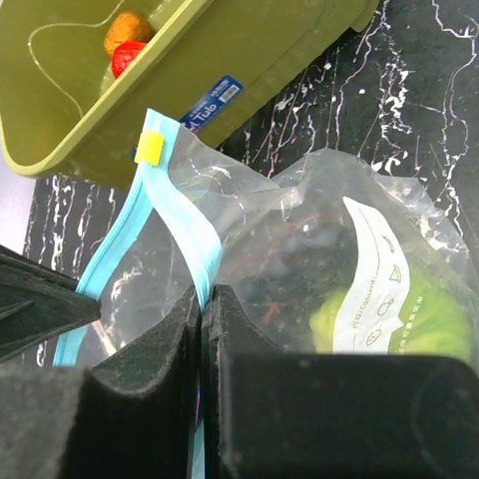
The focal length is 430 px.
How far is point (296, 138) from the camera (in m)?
0.415
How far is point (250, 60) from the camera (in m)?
0.356
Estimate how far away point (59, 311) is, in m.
0.218
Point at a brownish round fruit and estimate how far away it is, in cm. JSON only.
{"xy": [130, 29], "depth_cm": 51.4}
